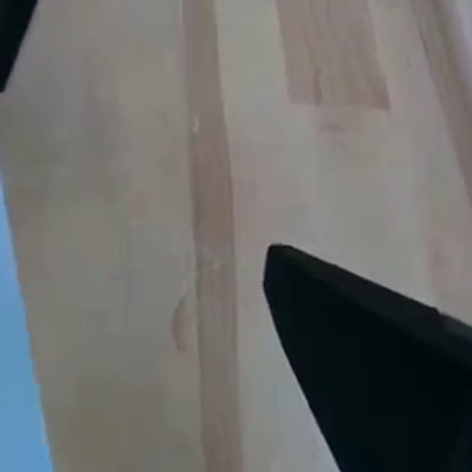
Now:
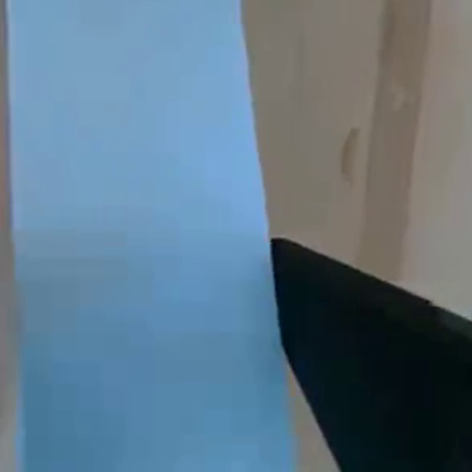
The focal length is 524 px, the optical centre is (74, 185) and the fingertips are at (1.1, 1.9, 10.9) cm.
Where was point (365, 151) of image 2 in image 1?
[194, 325]
